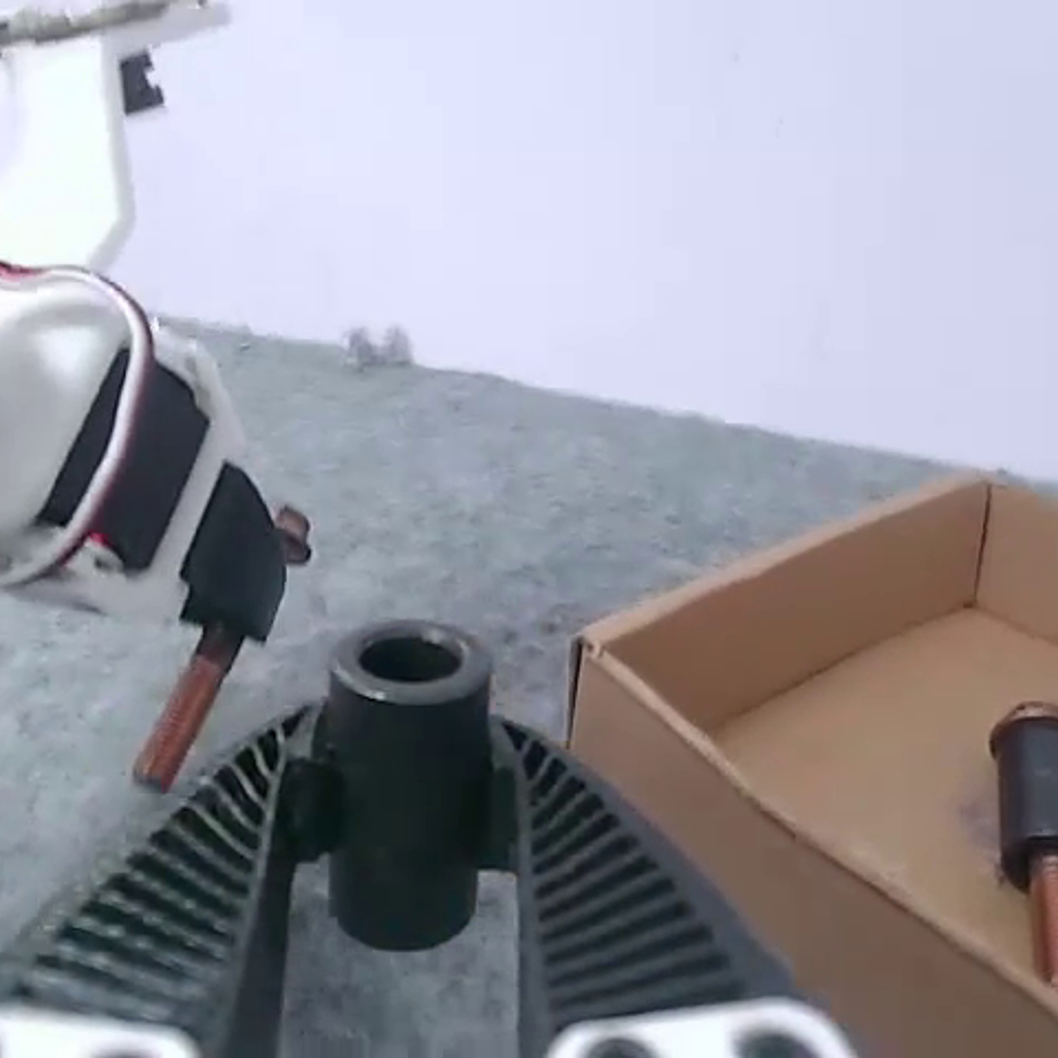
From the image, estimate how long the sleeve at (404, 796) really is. 38 mm, roughly.
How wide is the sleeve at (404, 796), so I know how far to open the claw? The sleeve at (404, 796): about 17 mm.
